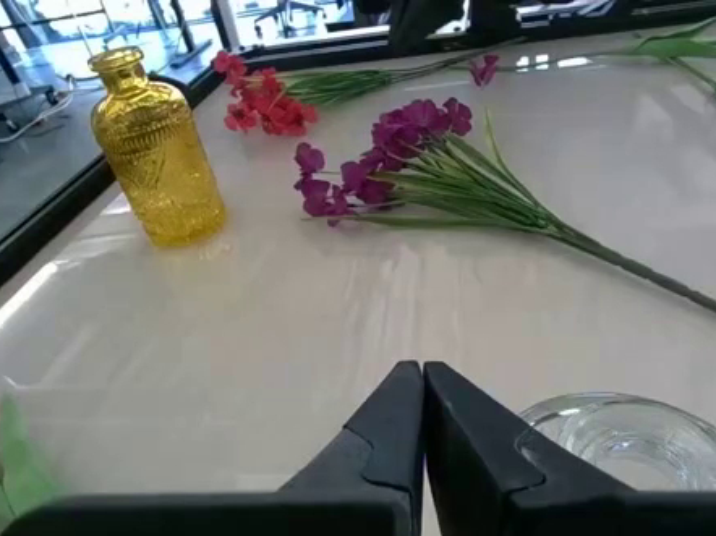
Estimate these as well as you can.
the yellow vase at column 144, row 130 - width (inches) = 2
